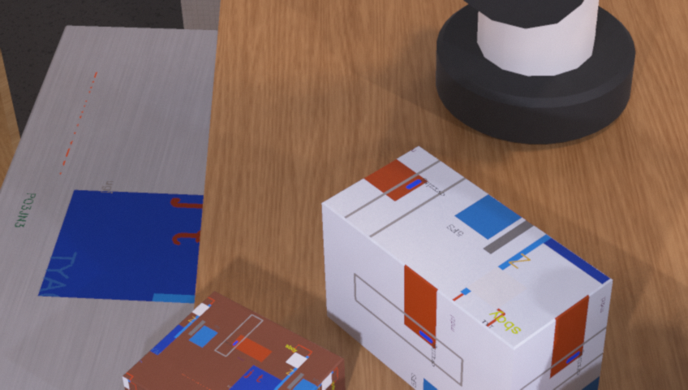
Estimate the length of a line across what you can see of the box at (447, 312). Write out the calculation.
Real size ~ 10.3 cm
Edges: (403, 379), (516, 213)
Size in the image = sqrt((516 - 403)**2 + (379 - 213)**2) = 201 px
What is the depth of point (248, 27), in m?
0.972
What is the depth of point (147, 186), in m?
0.855
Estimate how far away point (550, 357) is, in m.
0.671
